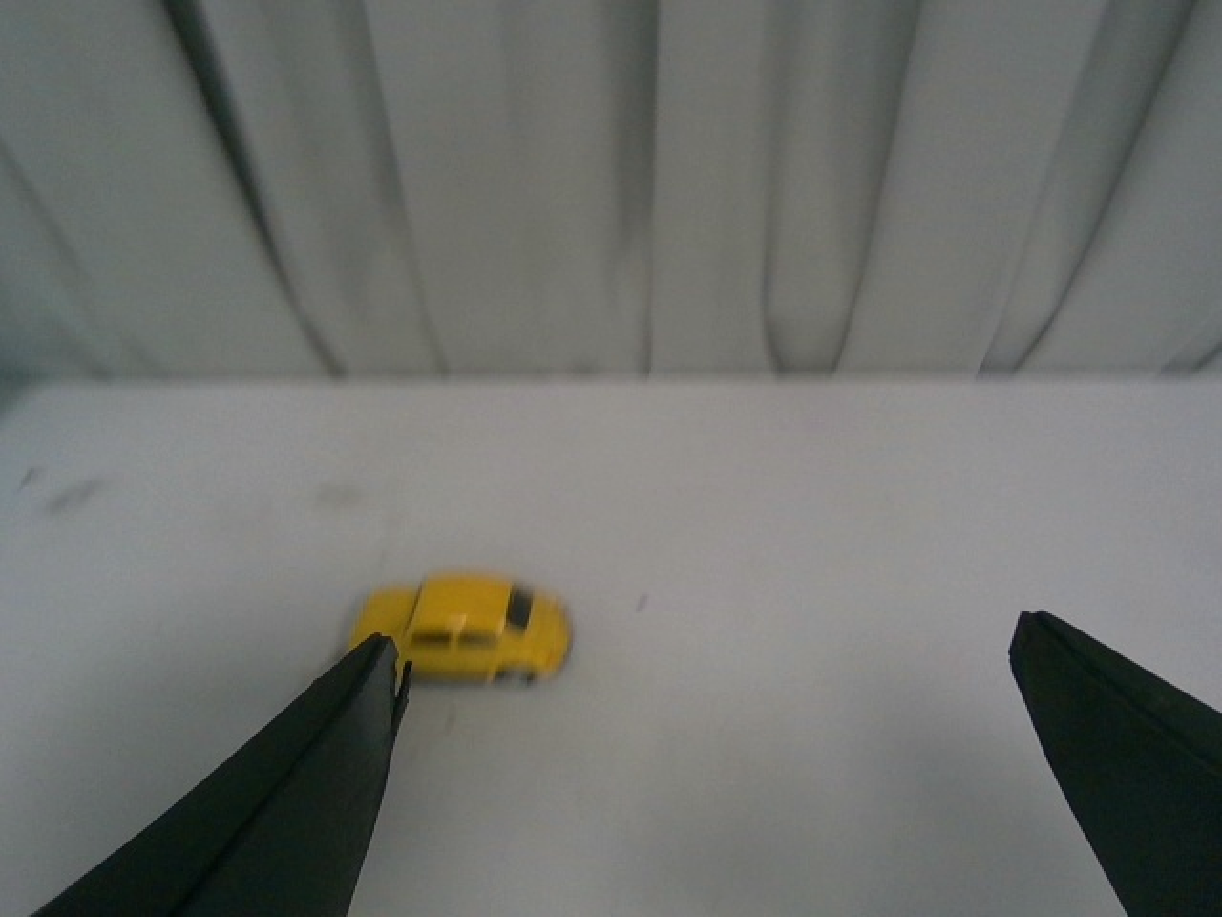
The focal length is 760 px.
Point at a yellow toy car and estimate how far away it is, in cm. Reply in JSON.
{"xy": [461, 625], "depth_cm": 34.3}
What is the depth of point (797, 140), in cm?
41.9
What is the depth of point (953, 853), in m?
0.300
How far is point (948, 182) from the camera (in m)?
0.417
